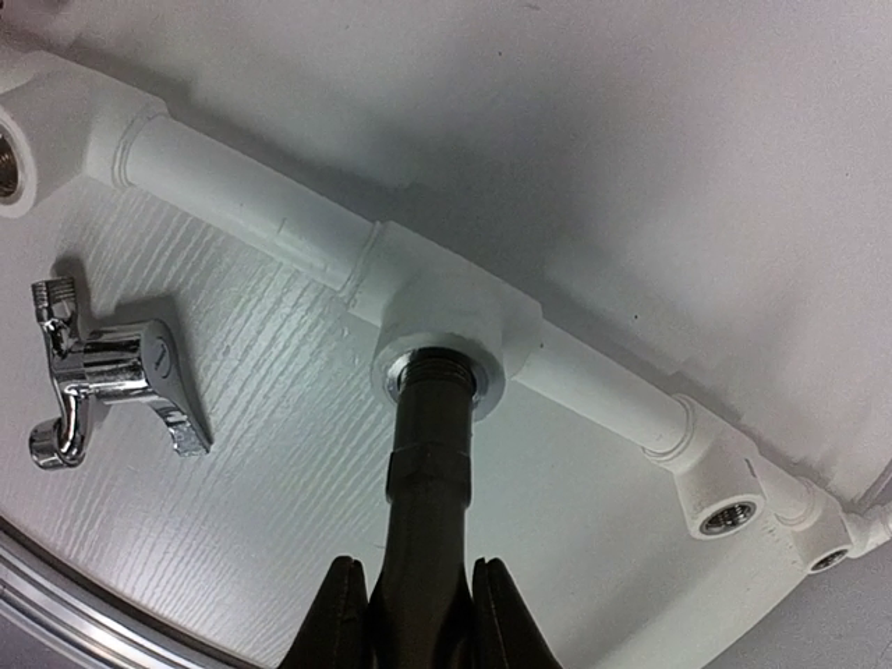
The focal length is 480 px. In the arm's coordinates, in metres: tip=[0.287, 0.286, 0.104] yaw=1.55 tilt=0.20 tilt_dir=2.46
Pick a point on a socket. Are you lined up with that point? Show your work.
Socket: at (392, 379)
Going straight down, the gripper lands at: (446, 575)
Offset right in the image ~ -0.009 m
Offset up in the image ~ 0.025 m
Image right, in the arm's axes = (cos(yaw), sin(yaw)) = (cos(1.55), sin(1.55)) = (0.021, 1.000)
Image up, in the arm's axes = (-sin(yaw), cos(yaw)) = (-1.000, 0.021)
Move = offset right * image right + offset up * image up = -0.009 * (0.021, 1.000) + 0.025 * (-1.000, 0.021) = (-0.025, -0.008) m
Target = tip + move = (0.287, 0.286) + (-0.025, -0.008) = (0.262, 0.278) m
Length of the move = sqrt((-0.025)**2 + (-0.008)**2) = 0.026 m
Lined up (within 0.02 m)? 0.026 >= 0.02, so no
